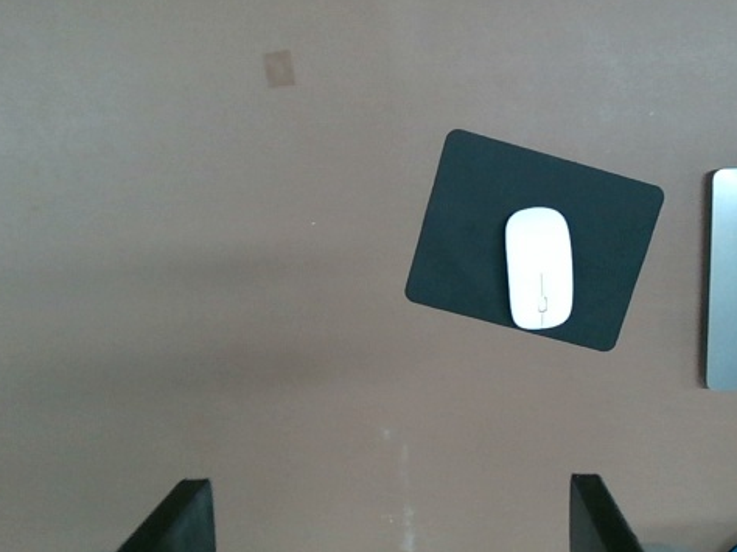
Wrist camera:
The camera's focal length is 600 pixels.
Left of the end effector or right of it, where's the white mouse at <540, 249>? Right, no doubt.
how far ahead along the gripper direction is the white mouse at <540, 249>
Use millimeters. Close to 380 mm.
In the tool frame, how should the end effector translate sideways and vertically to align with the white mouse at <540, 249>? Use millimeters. It's 106 mm right and 39 mm up.
